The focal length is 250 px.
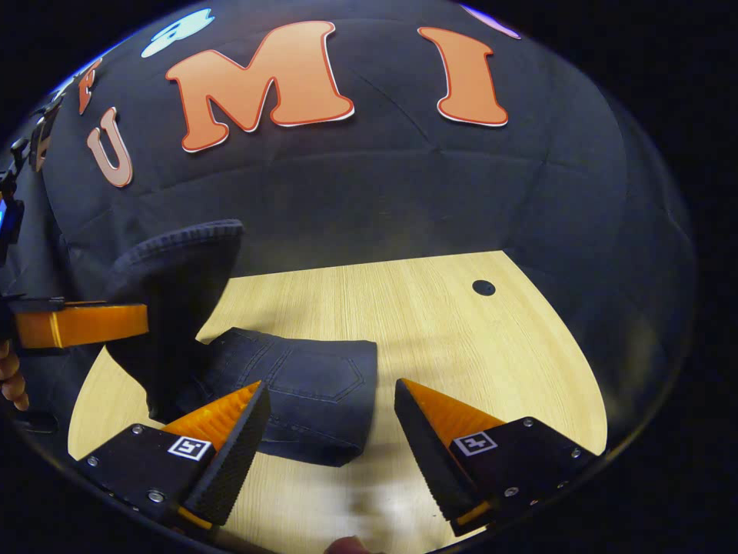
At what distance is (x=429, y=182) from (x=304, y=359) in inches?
16.73

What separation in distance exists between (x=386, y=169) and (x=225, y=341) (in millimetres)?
455

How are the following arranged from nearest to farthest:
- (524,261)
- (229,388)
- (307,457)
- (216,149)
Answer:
(307,457), (229,388), (216,149), (524,261)

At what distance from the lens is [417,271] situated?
0.518 metres

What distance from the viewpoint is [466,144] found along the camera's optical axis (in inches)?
15.47

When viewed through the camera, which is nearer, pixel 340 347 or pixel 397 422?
pixel 397 422

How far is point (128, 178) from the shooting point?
0.346m

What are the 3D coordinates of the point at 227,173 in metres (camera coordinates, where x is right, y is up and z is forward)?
(-0.281, 0.249, 0.405)

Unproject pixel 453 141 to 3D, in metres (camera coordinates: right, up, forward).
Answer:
(0.177, 0.291, 0.391)

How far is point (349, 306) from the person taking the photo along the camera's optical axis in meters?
0.428

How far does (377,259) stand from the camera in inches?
22.27

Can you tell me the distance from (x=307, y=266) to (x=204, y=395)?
391 millimetres

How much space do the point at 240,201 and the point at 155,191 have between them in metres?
0.248

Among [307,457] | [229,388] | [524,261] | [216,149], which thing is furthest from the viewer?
[524,261]

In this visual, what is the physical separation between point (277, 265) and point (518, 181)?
0.612 metres

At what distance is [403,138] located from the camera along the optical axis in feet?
1.275

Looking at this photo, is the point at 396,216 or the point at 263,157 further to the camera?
the point at 396,216

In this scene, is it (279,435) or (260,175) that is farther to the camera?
(260,175)

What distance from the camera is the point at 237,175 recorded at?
41.2 centimetres

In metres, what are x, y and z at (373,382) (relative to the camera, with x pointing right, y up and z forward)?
(0.011, -0.153, 0.294)

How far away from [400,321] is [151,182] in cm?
65.6

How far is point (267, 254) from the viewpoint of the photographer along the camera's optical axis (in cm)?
53.5

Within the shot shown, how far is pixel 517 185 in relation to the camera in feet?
1.468
